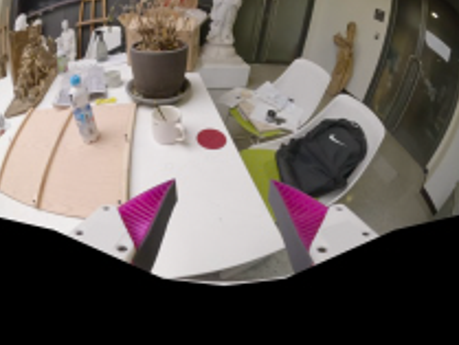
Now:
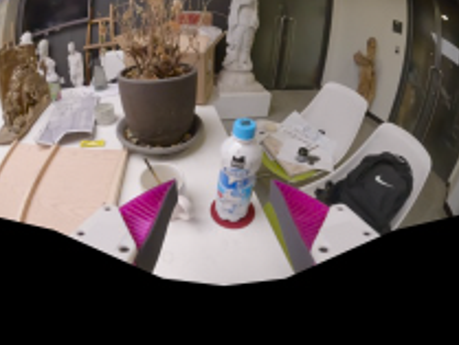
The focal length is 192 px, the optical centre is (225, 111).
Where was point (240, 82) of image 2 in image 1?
[222, 55]
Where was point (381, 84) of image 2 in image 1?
[358, 66]
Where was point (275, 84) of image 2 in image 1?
[255, 58]
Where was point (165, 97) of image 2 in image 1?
[167, 64]
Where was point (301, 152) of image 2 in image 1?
[270, 114]
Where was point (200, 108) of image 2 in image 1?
[189, 74]
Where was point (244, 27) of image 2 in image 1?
[228, 5]
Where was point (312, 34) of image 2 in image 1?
[294, 13]
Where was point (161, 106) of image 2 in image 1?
[163, 70]
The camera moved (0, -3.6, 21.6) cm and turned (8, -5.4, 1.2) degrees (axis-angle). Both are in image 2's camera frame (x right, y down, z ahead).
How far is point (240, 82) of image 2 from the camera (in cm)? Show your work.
Same point in image 1: (222, 55)
Lens distortion: small
Corrected for the turn = (222, 55) rotated by (-8, 5.4, -1.2) degrees = (239, 83)
Disparity in x = 239 − 240 = -1 px, too small to triangulate
Depth ≈ 232.5 cm
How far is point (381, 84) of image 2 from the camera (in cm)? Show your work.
Same point in image 1: (358, 66)
Lens distortion: too large to triangulate
Depth ≈ 237.5 cm
